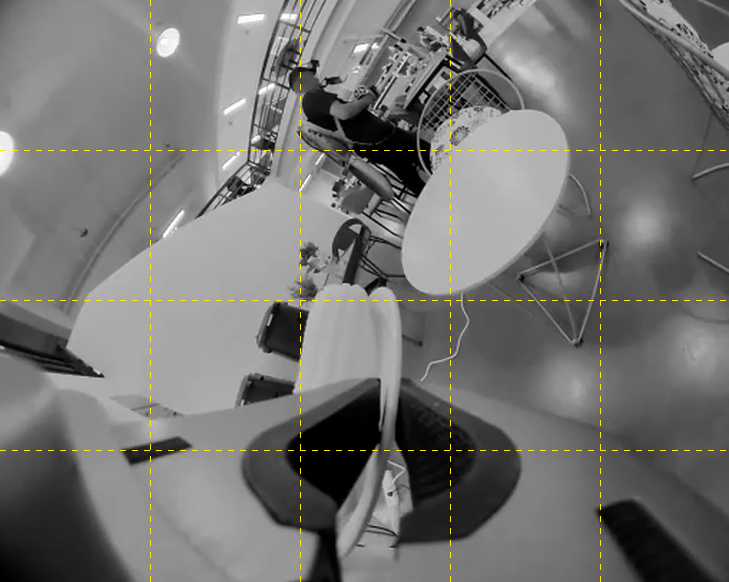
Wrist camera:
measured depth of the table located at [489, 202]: 0.4 m.
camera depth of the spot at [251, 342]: 2.7 m.
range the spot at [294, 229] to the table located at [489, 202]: 3.5 m.
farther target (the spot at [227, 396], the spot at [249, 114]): The spot at [249, 114].
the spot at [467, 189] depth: 0.5 m.
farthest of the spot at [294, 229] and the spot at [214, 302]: The spot at [294, 229].
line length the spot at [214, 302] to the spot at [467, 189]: 3.2 m.
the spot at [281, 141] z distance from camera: 4.4 m.
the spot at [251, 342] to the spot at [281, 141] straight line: 4.6 m.
